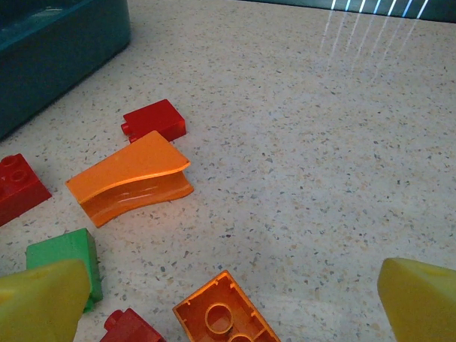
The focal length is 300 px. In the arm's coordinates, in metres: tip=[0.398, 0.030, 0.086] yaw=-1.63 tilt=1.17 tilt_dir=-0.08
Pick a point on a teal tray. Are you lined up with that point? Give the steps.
Teal tray: at (54, 31)
Where the gripper would land if lowered vertically: (227, 317)
Gap right in the image: about -0.134 m
Gap up in the image: about 0.190 m
Image right, in the arm's axes = (cos(yaw), sin(yaw)) = (cos(-1.63), sin(-1.63)) = (-0.059, -0.998)
Image up, in the arm's axes = (-sin(yaw), cos(yaw)) = (0.998, -0.059)
Move = gap right * image right + gap up * image up = -0.134 * (-0.059, -0.998) + 0.190 * (0.998, -0.059) = (0.198, 0.123) m
Goal = tip + move = (0.398, 0.030) + (0.198, 0.123) = (0.596, 0.153) m
Length of the move = sqrt(0.198^2 + 0.123^2) = 0.233 m
Lined up (within 0.02 m)? 0.233 >= 0.02, so no
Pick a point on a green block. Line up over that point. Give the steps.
Green block: at (73, 244)
Where the gripper would land if lowered vertically: (227, 317)
Gap right in the image: about -0.084 m
Gap up in the image: about 0.038 m
Image right, in the arm's axes = (cos(yaw), sin(yaw)) = (cos(-1.63), sin(-1.63)) = (-0.059, -0.998)
Image up, in the arm's axes = (-sin(yaw), cos(yaw)) = (0.998, -0.059)
Move = gap right * image right + gap up * image up = -0.084 * (-0.059, -0.998) + 0.038 * (0.998, -0.059) = (0.043, 0.082) m
Goal = tip + move = (0.398, 0.030) + (0.043, 0.082) = (0.441, 0.112) m
Length of the move = sqrt(0.043^2 + 0.082^2) = 0.093 m
Already lined up (within 0.02 m)? 0.093 >= 0.02, so no
